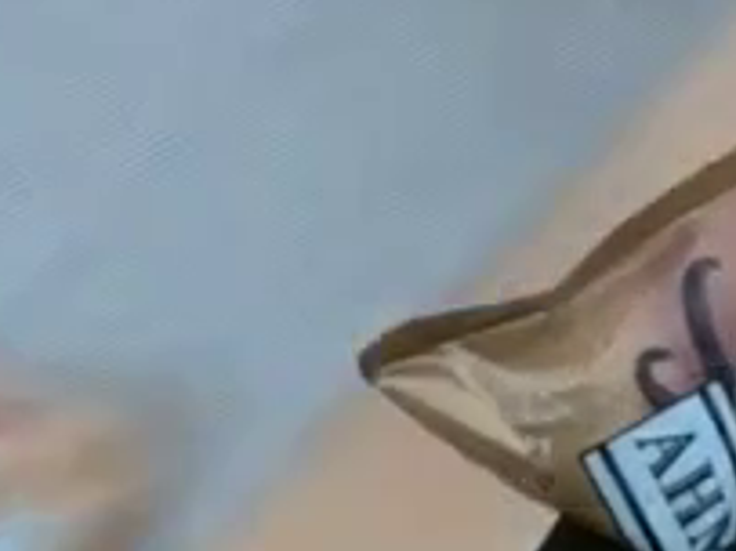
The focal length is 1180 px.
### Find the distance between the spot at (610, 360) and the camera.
9.1cm.

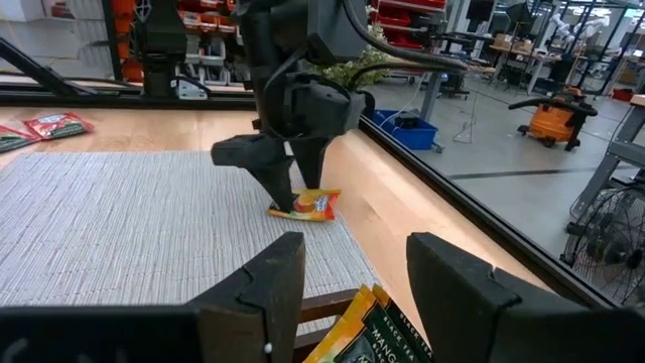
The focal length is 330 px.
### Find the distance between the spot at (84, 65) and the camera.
230.4cm.

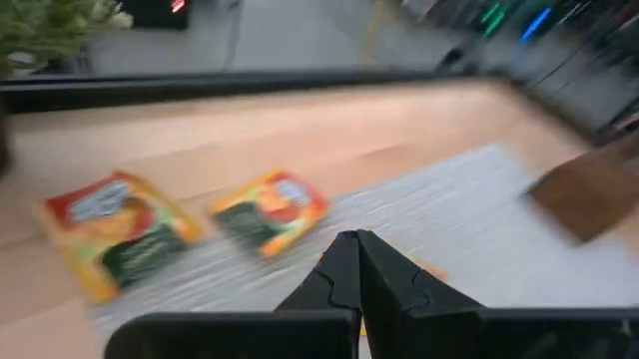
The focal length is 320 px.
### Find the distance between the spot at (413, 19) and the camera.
391.1cm.

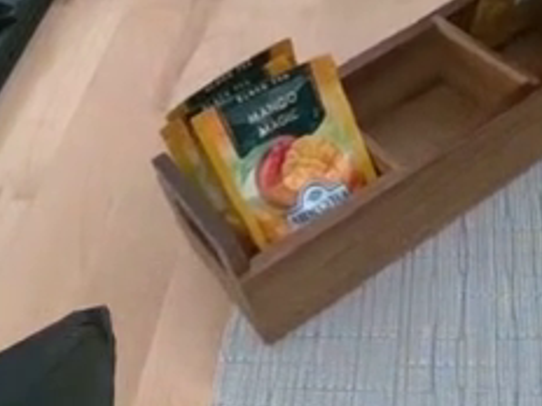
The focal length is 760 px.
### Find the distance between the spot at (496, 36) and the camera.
38.5cm.

